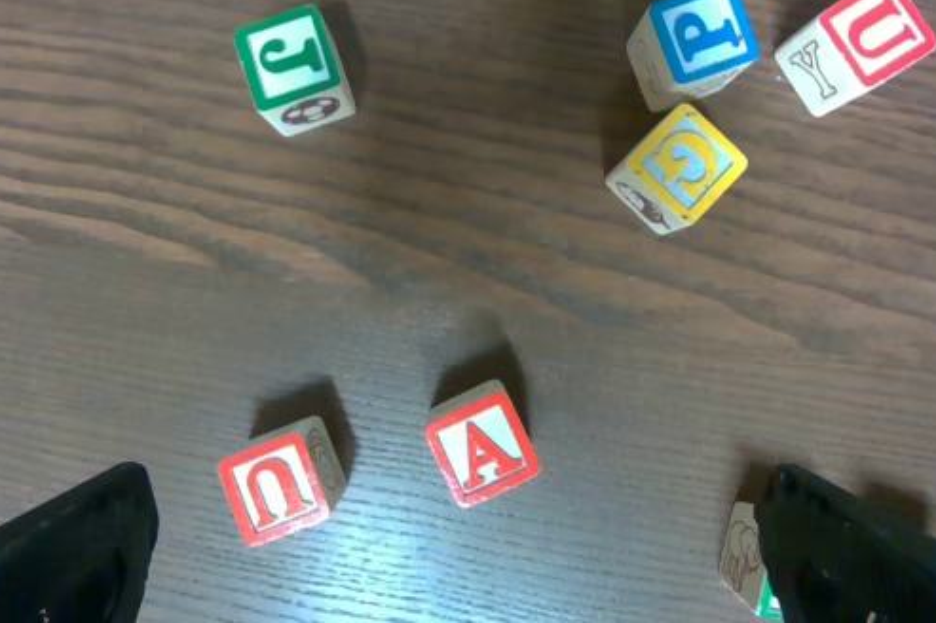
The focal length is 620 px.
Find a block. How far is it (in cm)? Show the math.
Pixel: (870, 35)
Opposite edges: (830, 9), (878, 84)
Span in pixels = sqrt((878 - 830)**2 + (84 - 9)**2) = 89 px
True span ~ 2.9 cm
Distance = focal length * true span / span in pixels = 620 * 2.9 / 89 = 20.2 cm
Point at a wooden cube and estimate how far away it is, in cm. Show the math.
Pixel: (684, 166)
Opposite edges: (637, 213), (719, 131)
Span in pixels = sqrt((719 - 637)**2 + (213 - 131)**2) = 116 px
True span ~ 3.7 cm
Distance = focal length * true span / span in pixels = 620 * 3.7 / 116 = 19.8 cm
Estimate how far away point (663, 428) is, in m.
0.227
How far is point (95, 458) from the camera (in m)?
0.231
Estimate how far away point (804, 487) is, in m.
0.084
